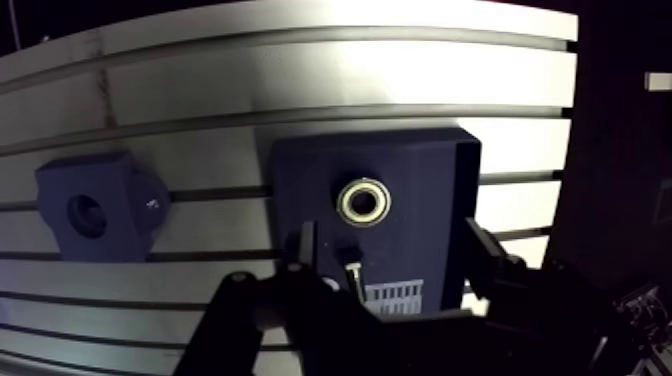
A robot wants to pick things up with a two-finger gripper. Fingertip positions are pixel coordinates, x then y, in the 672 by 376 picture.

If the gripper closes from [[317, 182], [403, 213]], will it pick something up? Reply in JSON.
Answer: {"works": true}

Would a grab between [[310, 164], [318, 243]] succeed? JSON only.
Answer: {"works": false, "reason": "misses"}

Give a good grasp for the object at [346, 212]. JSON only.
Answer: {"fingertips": [[322, 212], [401, 184]]}

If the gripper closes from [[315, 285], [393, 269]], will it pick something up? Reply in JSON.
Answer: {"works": true}

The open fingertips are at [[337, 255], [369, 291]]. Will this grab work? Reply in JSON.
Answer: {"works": false, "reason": "slips"}

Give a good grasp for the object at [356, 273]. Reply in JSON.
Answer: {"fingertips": [[319, 271], [385, 251]]}

